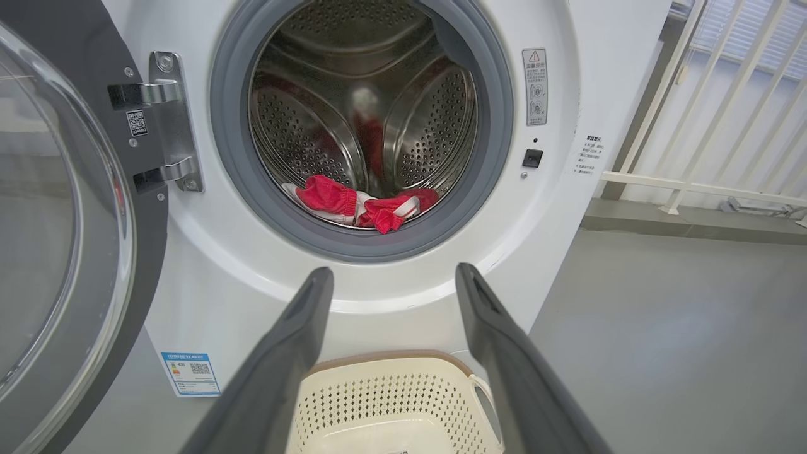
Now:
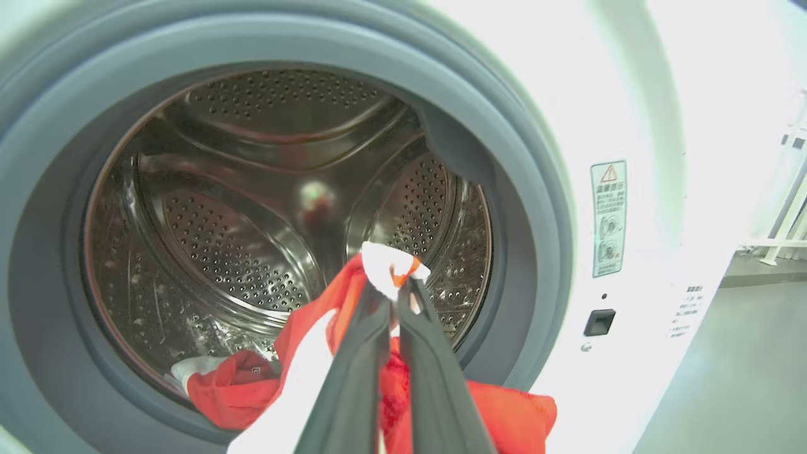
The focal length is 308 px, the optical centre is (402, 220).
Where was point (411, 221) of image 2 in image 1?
[435, 127]
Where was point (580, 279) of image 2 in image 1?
[519, 126]
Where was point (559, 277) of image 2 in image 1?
[504, 119]
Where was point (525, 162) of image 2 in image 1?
[481, 45]
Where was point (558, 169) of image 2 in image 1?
[502, 53]
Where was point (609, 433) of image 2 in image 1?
[538, 235]
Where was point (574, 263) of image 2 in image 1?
[514, 113]
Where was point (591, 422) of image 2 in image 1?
[527, 227]
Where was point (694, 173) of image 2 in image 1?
[584, 59]
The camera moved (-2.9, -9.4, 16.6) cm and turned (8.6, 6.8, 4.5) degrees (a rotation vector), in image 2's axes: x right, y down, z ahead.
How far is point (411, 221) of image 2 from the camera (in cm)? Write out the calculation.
Same point in image 1: (435, 127)
Lens distortion: small
Corrected for the turn = (435, 127) rotated by (-8.6, -6.8, -4.5) degrees = (392, 175)
Shift in y = 175 − 221 = -46 px
Pixels from centre = 175 − 220 = -45 px
Depth = (focal length × move down − pixels from centre × move ahead) ÷ shift = (308 × (-9.4) − (-45) × 16.6) ÷ (-46) = (-2895.2 − (-747)) ÷ (-46) = -2148.2 ÷ (-46) = 46.7 cm
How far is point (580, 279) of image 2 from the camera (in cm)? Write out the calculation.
Same point in image 1: (519, 126)
Lens distortion: small
Corrected for the turn = (519, 126) rotated by (-8.6, -6.8, -4.5) degrees = (470, 170)
Shift in x = 470 − 580 = -110 px
Pixels from centre = 470 − 402 = 68 px
Depth = (focal length × move right − pixels from centre × move ahead) ÷ shift = (308 × (-2.9) − 68 × 16.6) ÷ (-110) = (-893.2 − 1128.8) ÷ (-110) = -2022 ÷ (-110) = 18.4 cm
